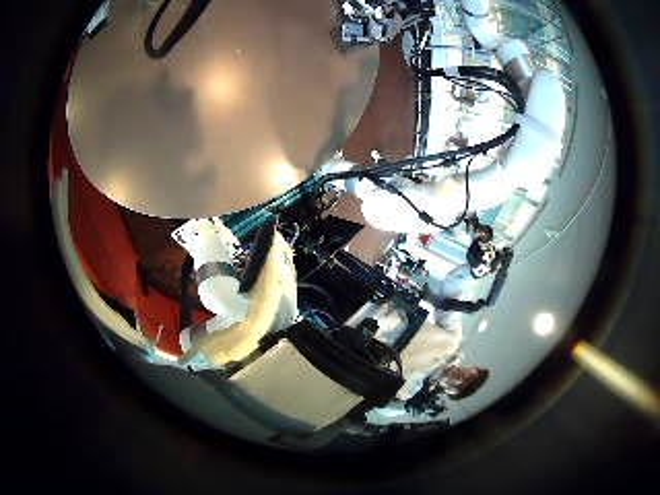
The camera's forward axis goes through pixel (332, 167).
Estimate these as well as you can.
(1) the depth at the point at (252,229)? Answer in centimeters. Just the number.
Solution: 42.2
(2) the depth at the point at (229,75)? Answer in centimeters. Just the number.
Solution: 22.0
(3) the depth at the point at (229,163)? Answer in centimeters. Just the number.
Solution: 27.2
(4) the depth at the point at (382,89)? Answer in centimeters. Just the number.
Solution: 181.7
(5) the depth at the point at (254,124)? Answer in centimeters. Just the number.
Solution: 28.3
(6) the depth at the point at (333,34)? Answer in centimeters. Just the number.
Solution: 32.2
